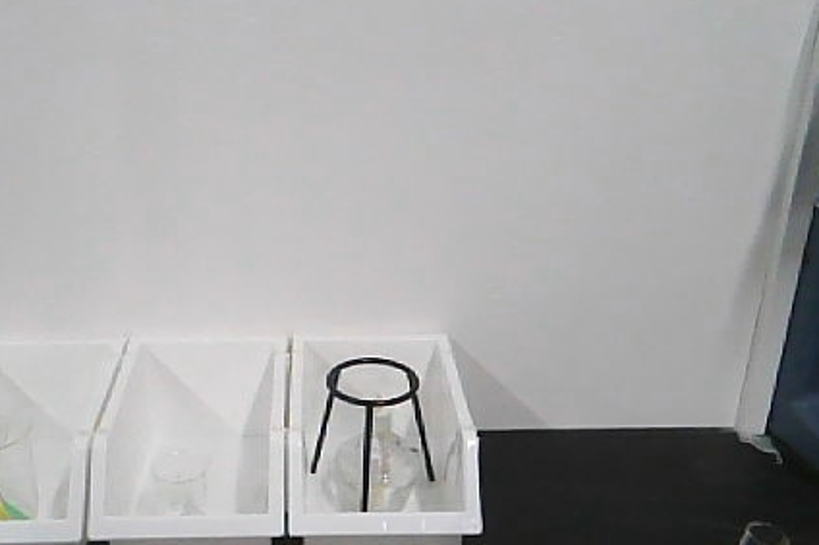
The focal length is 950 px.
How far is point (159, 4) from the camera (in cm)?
80.9
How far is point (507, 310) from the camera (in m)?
0.933
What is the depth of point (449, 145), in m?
0.865
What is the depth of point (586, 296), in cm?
92.3
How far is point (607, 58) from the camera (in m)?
0.840
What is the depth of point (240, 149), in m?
0.862
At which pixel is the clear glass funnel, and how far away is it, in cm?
(6, 474), 90.8 cm
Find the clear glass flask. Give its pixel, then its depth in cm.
(396, 470), 87.4 cm
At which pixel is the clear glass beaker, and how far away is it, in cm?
(178, 472), 90.2 cm
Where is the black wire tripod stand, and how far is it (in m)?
(369, 383), 0.945 m
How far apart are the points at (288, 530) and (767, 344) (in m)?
0.527
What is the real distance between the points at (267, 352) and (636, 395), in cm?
38.2
